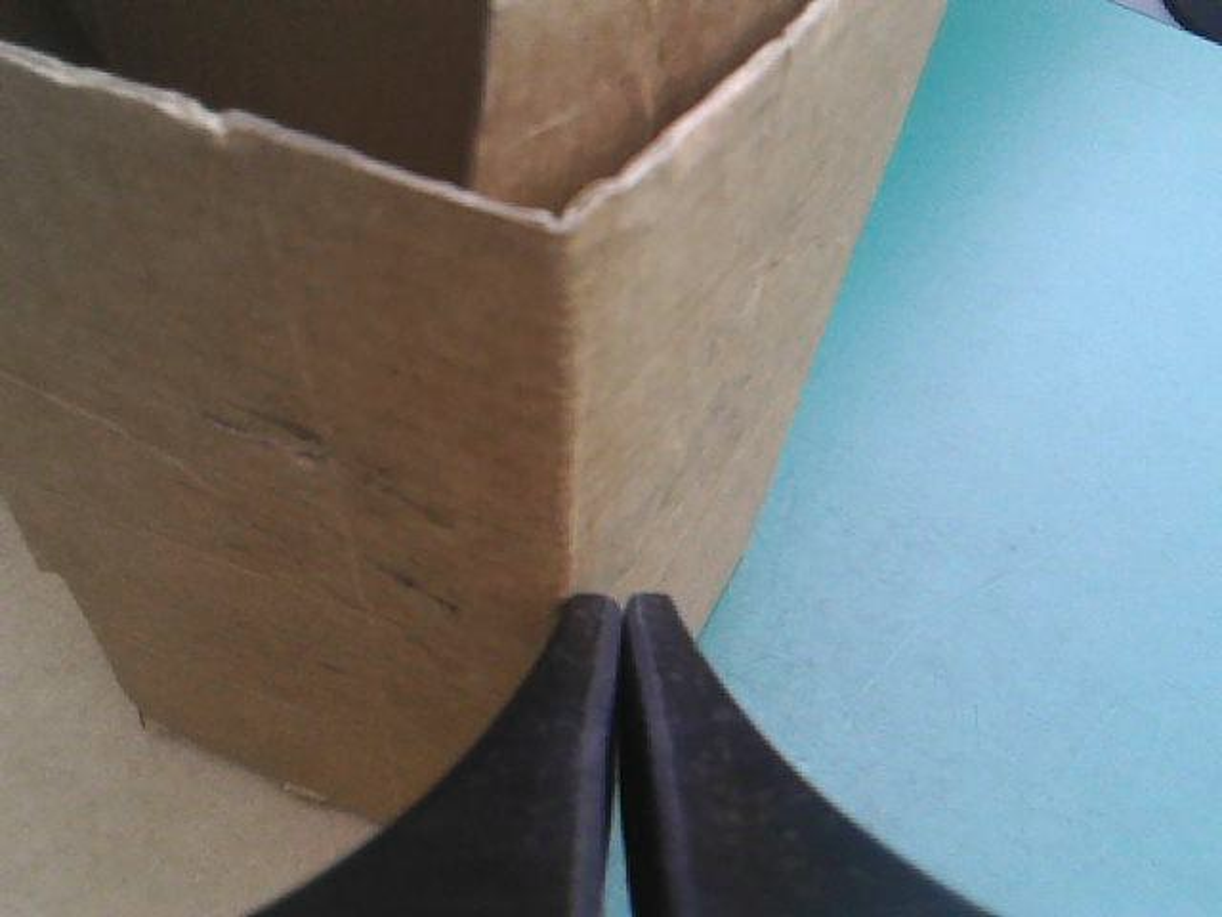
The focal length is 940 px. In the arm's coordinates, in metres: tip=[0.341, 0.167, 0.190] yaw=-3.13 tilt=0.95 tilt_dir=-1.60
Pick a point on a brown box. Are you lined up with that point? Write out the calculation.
Brown box: pixel (340, 409)
Spot straight below the gripper: (579, 836)
Offset right in the picture: about -0.034 m
Offset up in the picture: about 0.019 m
Picture right, in the arm's axes = (cos(yaw), sin(yaw)) = (cos(-3.13), sin(-3.13)) = (-1.000, -0.012)
Picture up, in the arm's axes = (-sin(yaw), cos(yaw)) = (0.012, -1.000)
Move = offset right * picture right + offset up * picture up = -0.034 * (-1.000, -0.012) + 0.019 * (0.012, -1.000) = (0.034, -0.019) m
New position = tip + move = (0.341, 0.167) + (0.034, -0.019) = (0.375, 0.148) m
Distance to move = sqrt(0.034^2 + (-0.019)^2) = 0.039 m
Lined up (within 0.02 m)? 0.039 >= 0.02, so no
